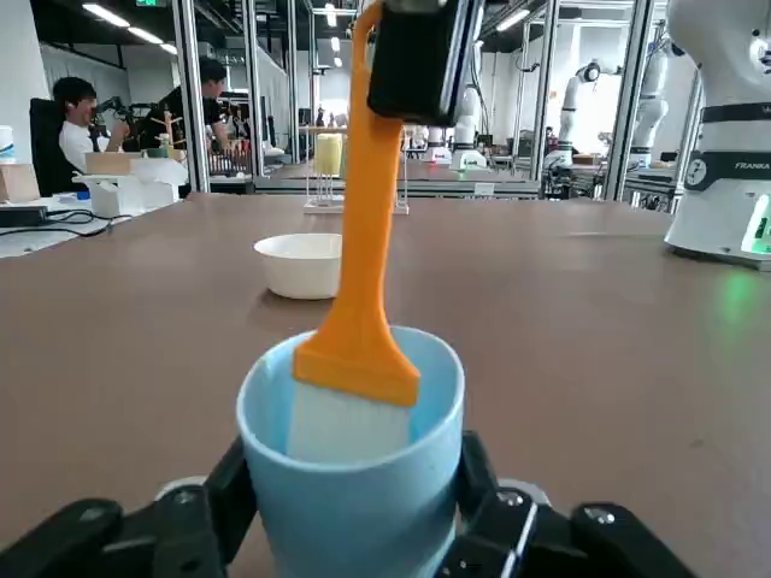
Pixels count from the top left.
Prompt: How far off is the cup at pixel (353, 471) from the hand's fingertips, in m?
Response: Approx. 0.057 meters

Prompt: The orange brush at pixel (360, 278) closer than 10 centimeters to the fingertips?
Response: Yes

